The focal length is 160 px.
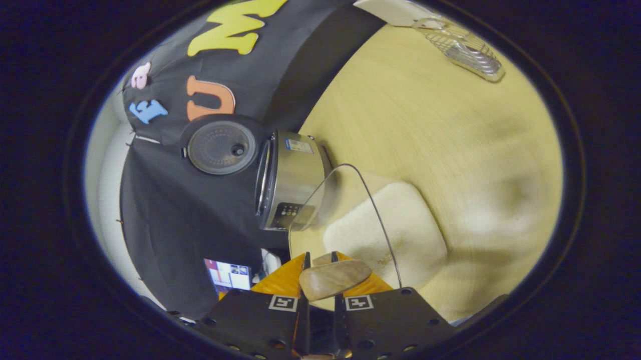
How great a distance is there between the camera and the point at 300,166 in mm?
343

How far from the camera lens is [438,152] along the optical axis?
185mm

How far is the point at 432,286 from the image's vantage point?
0.150 metres

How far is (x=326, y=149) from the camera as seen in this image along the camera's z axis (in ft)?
1.499

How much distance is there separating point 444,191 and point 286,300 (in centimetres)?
22.5

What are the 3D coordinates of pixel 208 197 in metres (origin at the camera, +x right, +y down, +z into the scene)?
(-0.593, 0.017, 0.739)

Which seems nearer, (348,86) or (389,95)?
(389,95)

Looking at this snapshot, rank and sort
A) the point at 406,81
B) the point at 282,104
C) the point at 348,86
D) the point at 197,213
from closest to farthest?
the point at 406,81 < the point at 348,86 < the point at 282,104 < the point at 197,213

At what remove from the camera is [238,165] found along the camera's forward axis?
18.90 inches

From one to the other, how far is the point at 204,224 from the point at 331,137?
891mm

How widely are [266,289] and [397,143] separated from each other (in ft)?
0.968

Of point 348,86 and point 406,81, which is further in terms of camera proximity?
point 348,86

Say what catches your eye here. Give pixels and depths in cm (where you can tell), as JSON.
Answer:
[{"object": "wire chopstick holder", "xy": [462, 48]}, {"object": "wooden spoon", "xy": [334, 278], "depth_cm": 8.4}, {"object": "clear container", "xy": [350, 173]}]

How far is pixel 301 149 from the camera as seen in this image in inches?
14.40

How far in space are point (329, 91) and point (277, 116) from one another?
0.284 metres

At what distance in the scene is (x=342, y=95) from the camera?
1.348ft

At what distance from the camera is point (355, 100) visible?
1.173 feet

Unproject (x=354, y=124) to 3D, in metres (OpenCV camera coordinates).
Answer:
(0.085, -0.192, 0.358)
